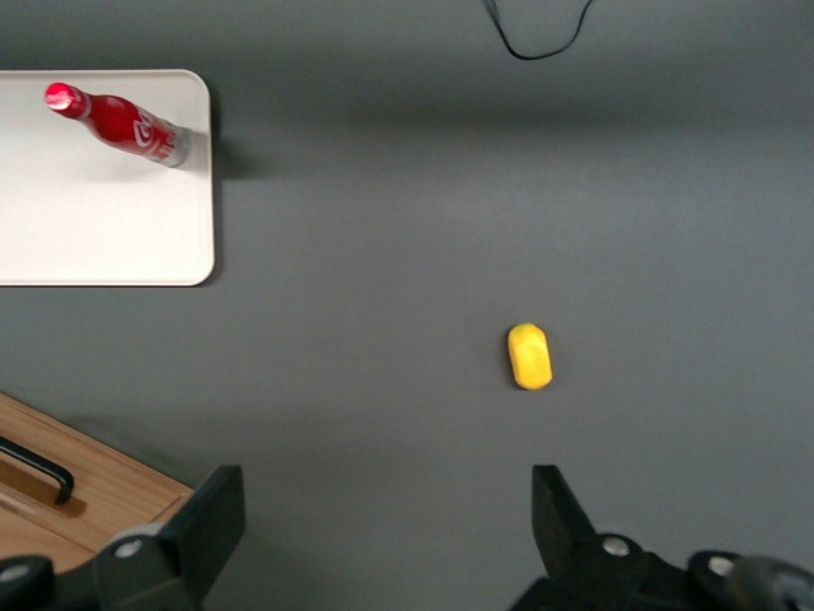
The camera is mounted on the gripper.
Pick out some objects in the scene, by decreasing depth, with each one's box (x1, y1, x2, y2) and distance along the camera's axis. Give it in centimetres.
- white tray: [0, 70, 215, 285], 62.4 cm
- wooden drawer box: [0, 395, 192, 572], 56.6 cm
- red bottle: [45, 83, 190, 167], 48.7 cm

